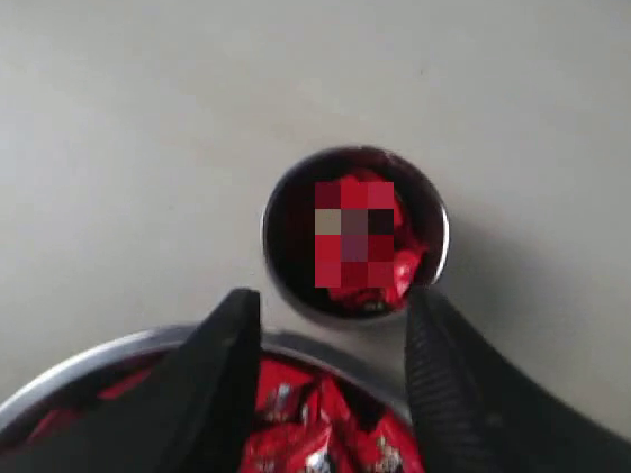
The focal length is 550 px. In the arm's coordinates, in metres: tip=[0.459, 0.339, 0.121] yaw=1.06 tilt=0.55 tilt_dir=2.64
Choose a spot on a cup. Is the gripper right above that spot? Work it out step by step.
Cup: at (276, 261)
Spot straight below the gripper: (332, 311)
Gap right in the image ≈ -0.020 m
Gap up in the image ≈ 0.017 m
Image right, in the arm's axes = (cos(yaw), sin(yaw)) = (cos(1.06), sin(1.06)) = (0.489, 0.872)
Image up, in the arm's axes = (-sin(yaw), cos(yaw)) = (-0.872, 0.489)
Move = gap right * image right + gap up * image up = -0.020 * (0.489, 0.872) + 0.017 * (-0.872, 0.489) = (-0.025, -0.009) m
New position = tip + move = (0.459, 0.339) + (-0.025, -0.009) = (0.434, 0.330) m
Distance to move = sqrt((-0.025)^2 + (-0.009)^2) = 0.027 m
Lined up (within 0.02 m)? 0.027 >= 0.02, so no
